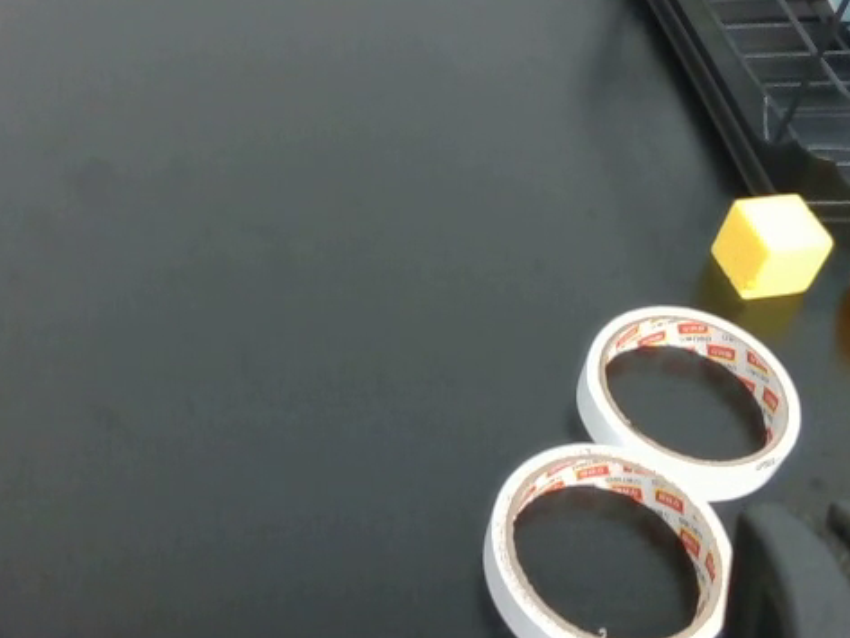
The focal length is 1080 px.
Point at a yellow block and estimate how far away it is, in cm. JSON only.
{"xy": [769, 249], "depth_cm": 51.8}
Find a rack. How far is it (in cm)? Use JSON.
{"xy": [818, 121], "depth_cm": 63.9}
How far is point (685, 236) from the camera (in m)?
0.563
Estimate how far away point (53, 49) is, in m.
0.602
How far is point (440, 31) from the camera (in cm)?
66.6
